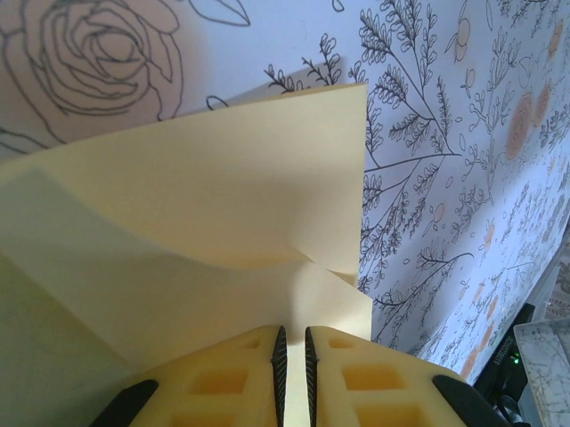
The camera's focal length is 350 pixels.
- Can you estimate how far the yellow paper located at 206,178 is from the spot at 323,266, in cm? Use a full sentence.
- The straight-line distance between the spot at 323,266 and the yellow paper located at 206,178 is 4.7 centimetres.
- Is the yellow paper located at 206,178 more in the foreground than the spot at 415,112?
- Yes.
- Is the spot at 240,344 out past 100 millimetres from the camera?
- No.
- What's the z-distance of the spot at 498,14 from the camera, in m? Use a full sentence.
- The spot at 498,14 sits 0.135 metres from the camera.
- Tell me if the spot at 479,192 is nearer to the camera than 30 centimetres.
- Yes.
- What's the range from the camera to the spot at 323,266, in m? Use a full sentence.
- The spot at 323,266 lies at roughly 0.097 metres from the camera.
